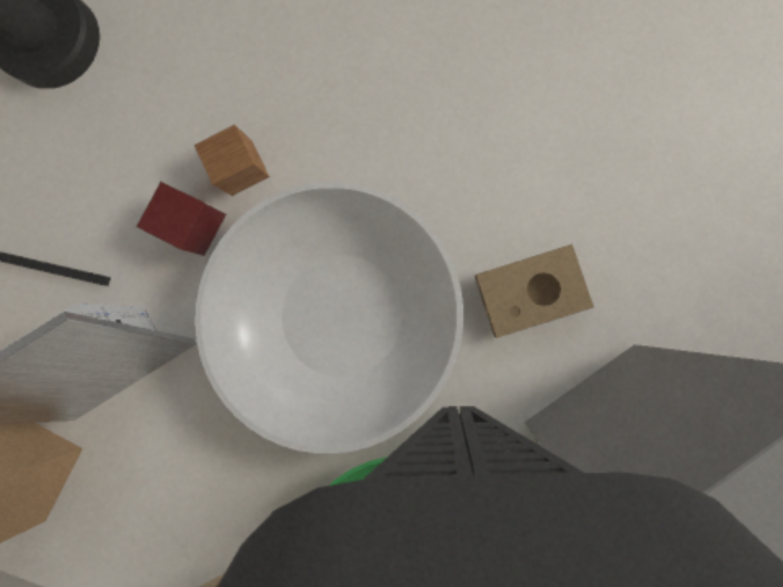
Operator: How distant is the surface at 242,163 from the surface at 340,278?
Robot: 12 centimetres.
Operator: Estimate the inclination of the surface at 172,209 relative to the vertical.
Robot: 90°.
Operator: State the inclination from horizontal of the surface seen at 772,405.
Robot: 90°.
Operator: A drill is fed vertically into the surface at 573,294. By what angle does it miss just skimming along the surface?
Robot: 90°.
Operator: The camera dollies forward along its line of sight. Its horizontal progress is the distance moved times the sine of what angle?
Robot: 7°.
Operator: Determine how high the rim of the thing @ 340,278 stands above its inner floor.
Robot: 5 centimetres.
